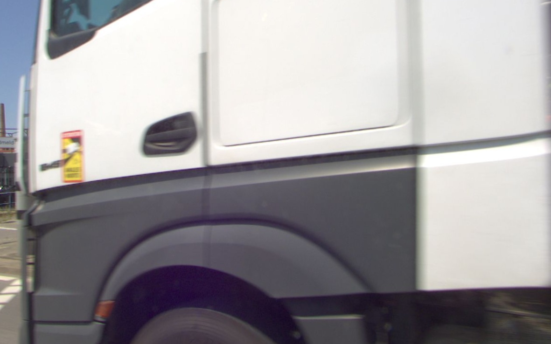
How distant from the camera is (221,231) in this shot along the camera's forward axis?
5.79ft

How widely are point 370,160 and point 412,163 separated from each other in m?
0.14

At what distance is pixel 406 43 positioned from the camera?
4.77ft

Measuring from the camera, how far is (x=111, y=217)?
204 cm

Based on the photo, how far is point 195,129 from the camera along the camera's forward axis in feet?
6.14

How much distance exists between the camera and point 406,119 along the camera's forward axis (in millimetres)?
1443

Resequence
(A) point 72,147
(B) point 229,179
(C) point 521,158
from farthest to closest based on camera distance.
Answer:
(A) point 72,147, (B) point 229,179, (C) point 521,158

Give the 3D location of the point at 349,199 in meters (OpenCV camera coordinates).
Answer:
(0.24, 0.09, 1.58)

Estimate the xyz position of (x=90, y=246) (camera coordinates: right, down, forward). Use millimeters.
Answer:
(-897, 349, 2124)

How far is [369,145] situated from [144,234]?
101 cm

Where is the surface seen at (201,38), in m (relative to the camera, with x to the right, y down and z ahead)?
(-0.30, -0.52, 1.85)

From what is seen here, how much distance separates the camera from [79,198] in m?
2.22

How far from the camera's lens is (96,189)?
2.15m

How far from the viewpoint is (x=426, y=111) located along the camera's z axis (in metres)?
1.41

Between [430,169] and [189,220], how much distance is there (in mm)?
940

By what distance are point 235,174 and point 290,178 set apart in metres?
0.23

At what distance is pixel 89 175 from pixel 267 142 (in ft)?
3.48

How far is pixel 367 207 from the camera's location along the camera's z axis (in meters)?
1.50

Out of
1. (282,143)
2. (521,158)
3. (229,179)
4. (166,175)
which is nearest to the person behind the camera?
(521,158)

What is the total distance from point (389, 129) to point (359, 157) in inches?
6.7

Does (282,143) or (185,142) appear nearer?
(282,143)

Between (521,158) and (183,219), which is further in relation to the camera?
(183,219)

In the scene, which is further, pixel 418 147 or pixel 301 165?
pixel 301 165
